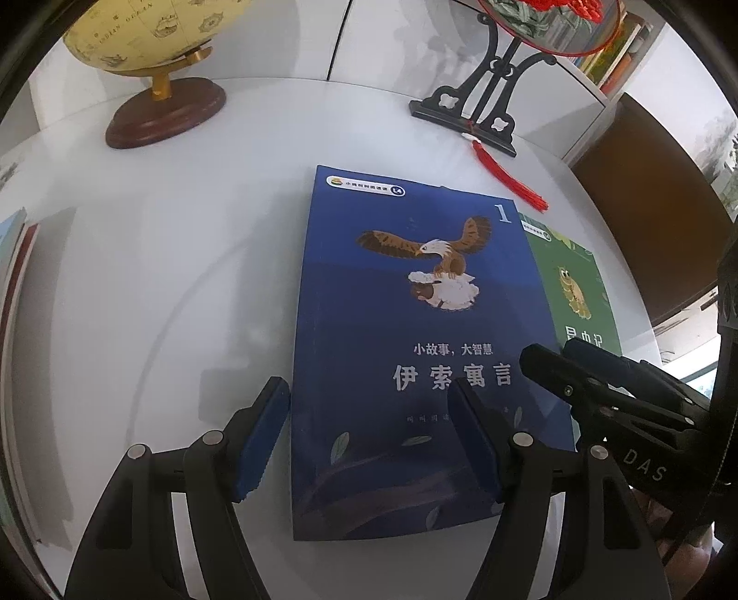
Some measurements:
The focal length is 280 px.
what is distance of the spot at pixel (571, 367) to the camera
about 10.9 cm
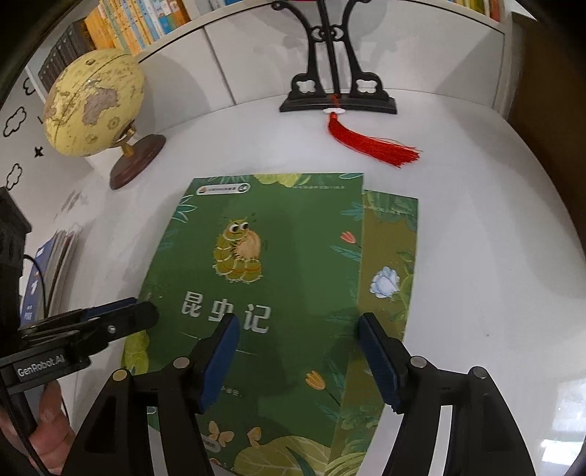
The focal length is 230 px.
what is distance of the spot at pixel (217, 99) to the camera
about 31.1 cm
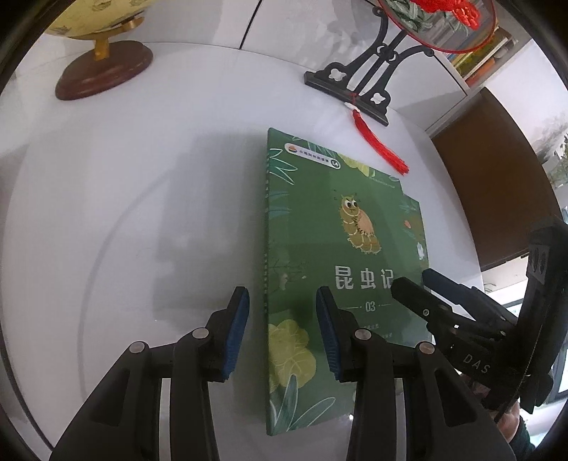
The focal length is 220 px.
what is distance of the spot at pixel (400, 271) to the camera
about 17.8 cm
